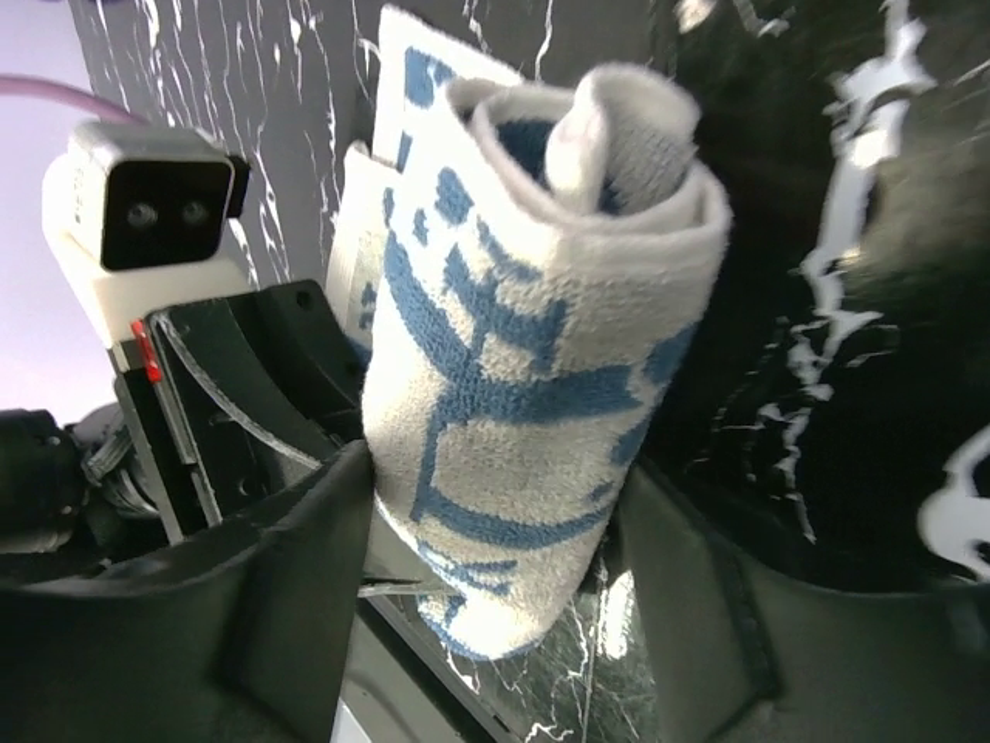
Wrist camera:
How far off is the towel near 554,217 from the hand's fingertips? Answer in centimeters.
7.7
